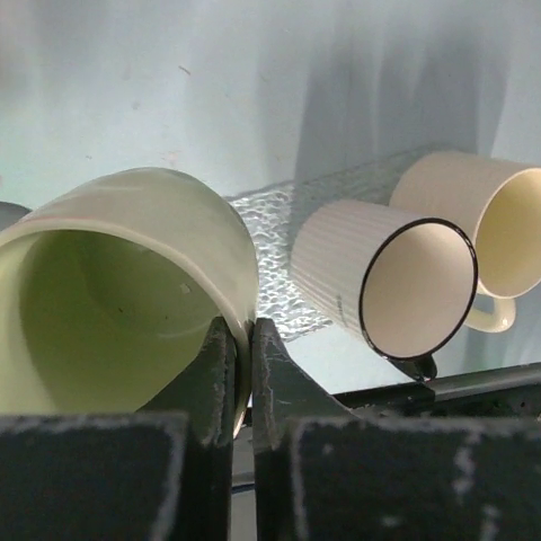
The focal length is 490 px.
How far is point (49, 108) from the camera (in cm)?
27.5
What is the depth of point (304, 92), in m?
0.330
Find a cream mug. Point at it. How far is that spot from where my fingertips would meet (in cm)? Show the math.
Where the fingertips would meet: pixel (248, 333), depth ≈ 14.9 cm
Cream mug: pixel (463, 183), depth ≈ 32.2 cm
Ahead = object depth − fingertip depth = 32.2 − 14.9 = 17.3 cm
Right of the fingertips ≈ 14.1 cm
Down from the fingertips ≈ -7.8 cm
Distance = √(ahead² + right² + down²) = √(17.3² + 14.1² + (-7.8)²) = 23.6 cm
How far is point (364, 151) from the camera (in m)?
0.360
